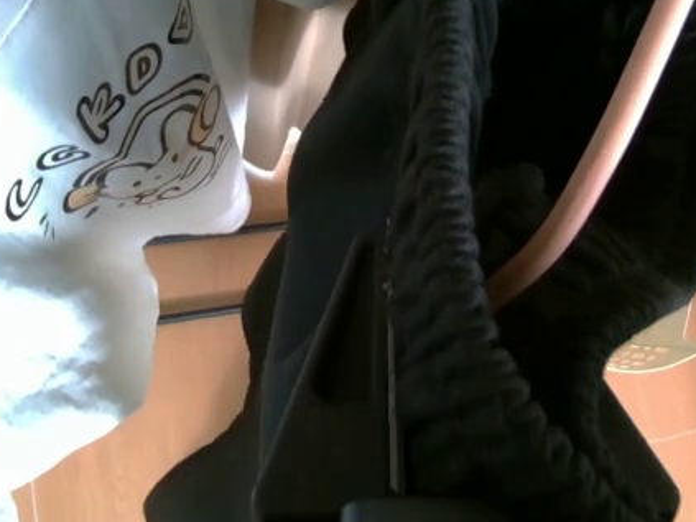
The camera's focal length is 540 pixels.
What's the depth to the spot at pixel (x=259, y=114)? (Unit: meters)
about 0.822 meters

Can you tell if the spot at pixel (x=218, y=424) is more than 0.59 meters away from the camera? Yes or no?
yes

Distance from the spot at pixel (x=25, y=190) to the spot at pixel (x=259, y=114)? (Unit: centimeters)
about 53.4 centimeters

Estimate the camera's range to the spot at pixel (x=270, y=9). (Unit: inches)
about 21.2 inches

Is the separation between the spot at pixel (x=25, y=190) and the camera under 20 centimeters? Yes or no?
no

